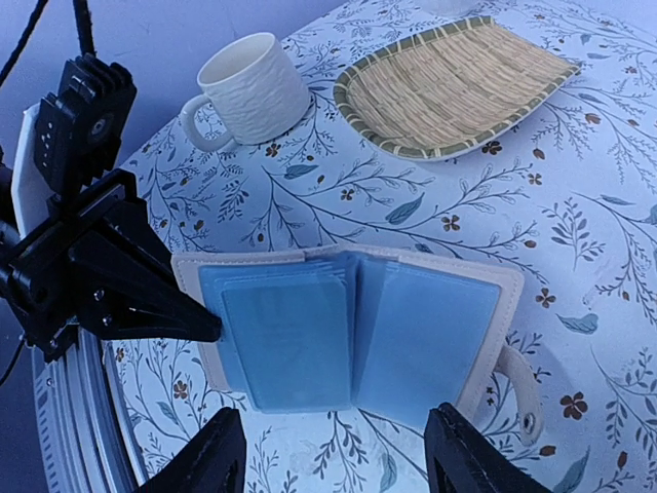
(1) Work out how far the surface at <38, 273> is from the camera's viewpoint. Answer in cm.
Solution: 11.3
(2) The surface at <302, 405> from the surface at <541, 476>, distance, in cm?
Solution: 14.0
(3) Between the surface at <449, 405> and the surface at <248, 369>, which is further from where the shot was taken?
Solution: surface at <248, 369>
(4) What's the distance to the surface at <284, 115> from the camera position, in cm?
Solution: 33.0
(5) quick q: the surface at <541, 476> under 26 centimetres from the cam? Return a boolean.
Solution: True
